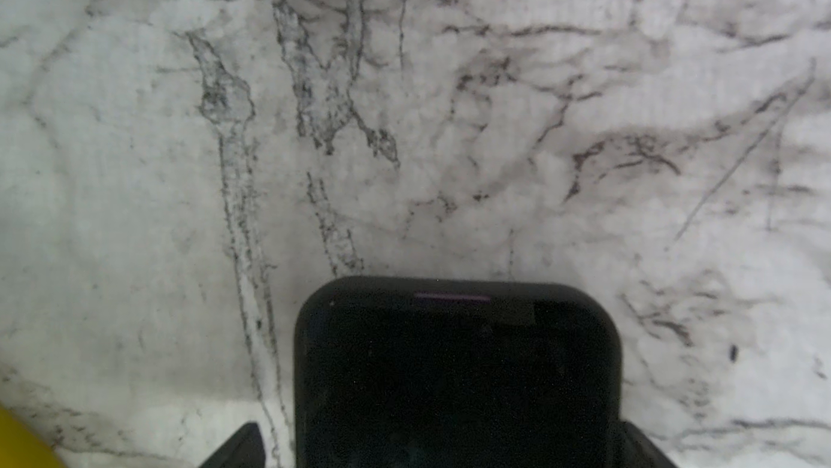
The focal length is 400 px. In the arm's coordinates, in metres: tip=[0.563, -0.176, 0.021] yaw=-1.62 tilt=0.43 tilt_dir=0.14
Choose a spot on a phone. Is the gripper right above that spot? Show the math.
Phone: pixel (460, 382)
Going straight down, the gripper lands at: (426, 449)
Offset right in the image ~ 0.007 m
Offset up in the image ~ 0.016 m
Image right, in the arm's axes = (cos(yaw), sin(yaw)) = (cos(-1.62), sin(-1.62)) = (-0.049, -0.999)
Image up, in the arm's axes = (-sin(yaw), cos(yaw)) = (0.999, -0.049)
Move = offset right * image right + offset up * image up = 0.007 * (-0.049, -0.999) + 0.016 * (0.999, -0.049) = (0.016, -0.008) m
New position = tip + move = (0.563, -0.176) + (0.016, -0.008) = (0.579, -0.184) m
Distance to move = sqrt(0.016**2 + (-0.008)**2) = 0.018 m
Lined up (within 0.02 m)? 0.018 < 0.02, so yes
